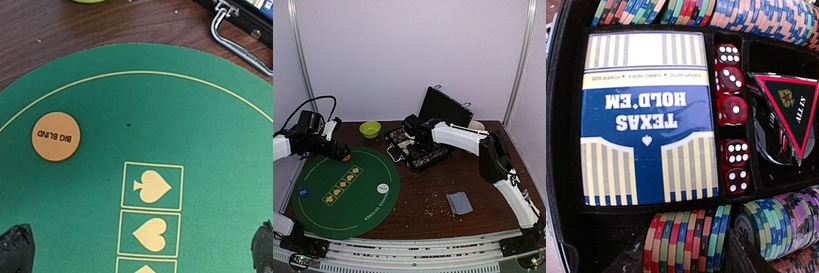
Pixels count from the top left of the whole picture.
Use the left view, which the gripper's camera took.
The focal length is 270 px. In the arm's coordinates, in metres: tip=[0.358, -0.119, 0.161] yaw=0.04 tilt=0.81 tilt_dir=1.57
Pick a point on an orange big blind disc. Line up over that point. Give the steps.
Orange big blind disc: at (55, 136)
Going straight down, the gripper lands at: (138, 222)
Offset right in the image ≈ -0.082 m
Offset up in the image ≈ 0.079 m
Image right, in the arm's axes = (cos(yaw), sin(yaw)) = (cos(0.04), sin(0.04)) = (0.999, 0.040)
Image up, in the arm's axes = (-sin(yaw), cos(yaw)) = (-0.040, 0.999)
Move = offset right × image right + offset up × image up = -0.082 × (0.999, 0.040) + 0.079 × (-0.040, 0.999) = (-0.085, 0.076) m
New position = tip + move = (0.358, -0.119) + (-0.085, 0.076) = (0.273, -0.043) m
Length of the move = √((-0.085)² + 0.076²) = 0.114 m
Already lined up (within 0.02 m)? 0.114 ≥ 0.02, so no
